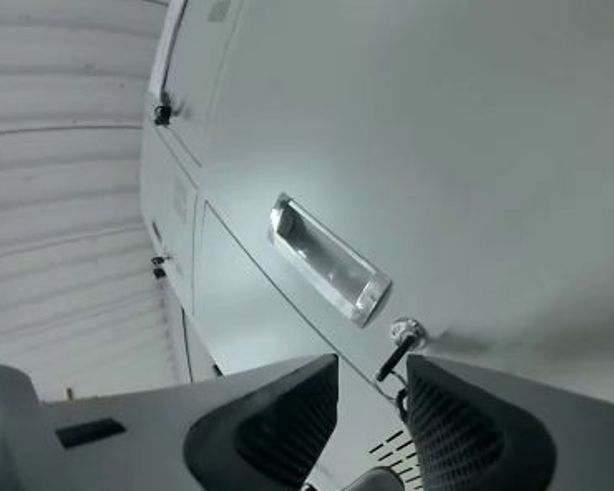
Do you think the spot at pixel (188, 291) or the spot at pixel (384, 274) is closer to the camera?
The spot at pixel (384, 274)

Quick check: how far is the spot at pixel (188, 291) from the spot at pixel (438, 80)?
0.478 m

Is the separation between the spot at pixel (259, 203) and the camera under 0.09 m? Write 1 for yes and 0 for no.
0

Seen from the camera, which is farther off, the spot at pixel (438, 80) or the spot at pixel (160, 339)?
The spot at pixel (160, 339)

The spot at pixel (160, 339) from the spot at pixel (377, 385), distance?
3.057 m

